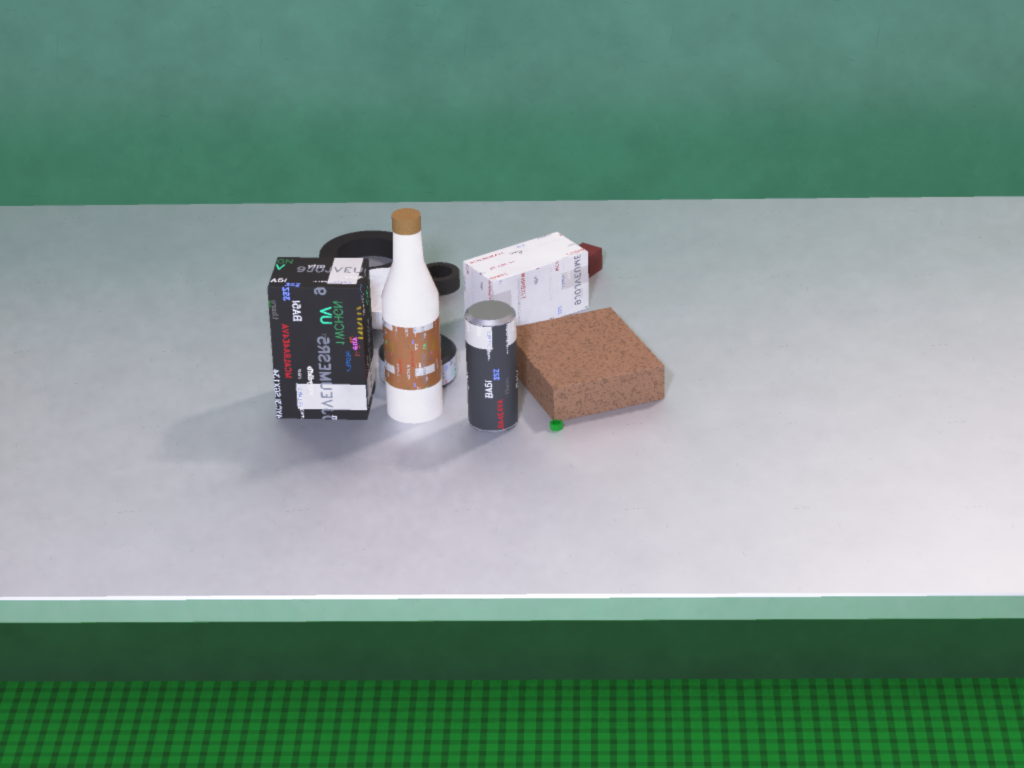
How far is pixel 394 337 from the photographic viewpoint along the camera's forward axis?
3.006 meters

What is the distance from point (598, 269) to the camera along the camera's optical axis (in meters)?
3.348

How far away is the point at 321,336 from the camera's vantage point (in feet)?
9.883

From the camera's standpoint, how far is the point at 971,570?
109.29 inches

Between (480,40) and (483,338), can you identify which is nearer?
(483,338)

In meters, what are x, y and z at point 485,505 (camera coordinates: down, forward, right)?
(0.122, 2.902, -0.027)

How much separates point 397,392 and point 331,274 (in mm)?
144

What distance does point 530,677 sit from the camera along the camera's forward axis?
4.061 metres

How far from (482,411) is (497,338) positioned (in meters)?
0.089

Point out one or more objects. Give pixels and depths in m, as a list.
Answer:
- bottle [411,327]: 2.994 m

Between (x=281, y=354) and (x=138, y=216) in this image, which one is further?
(x=138, y=216)

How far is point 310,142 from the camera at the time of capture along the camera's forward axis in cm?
366.7

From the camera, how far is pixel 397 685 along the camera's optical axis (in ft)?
13.315

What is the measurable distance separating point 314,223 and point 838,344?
687mm

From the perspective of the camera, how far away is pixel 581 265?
10.623 feet

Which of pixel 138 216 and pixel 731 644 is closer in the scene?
pixel 138 216

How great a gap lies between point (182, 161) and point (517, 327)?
0.724 metres

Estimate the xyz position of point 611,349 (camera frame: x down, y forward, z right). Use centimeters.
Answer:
(-3.7, 309.6, 10.7)
